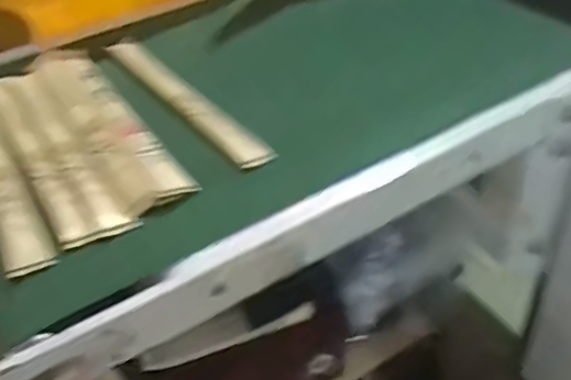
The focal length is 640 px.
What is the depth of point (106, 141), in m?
0.601
